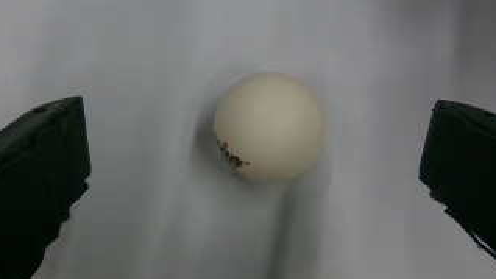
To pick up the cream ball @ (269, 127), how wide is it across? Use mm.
38 mm.
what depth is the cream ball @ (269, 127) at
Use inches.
4.2 in.
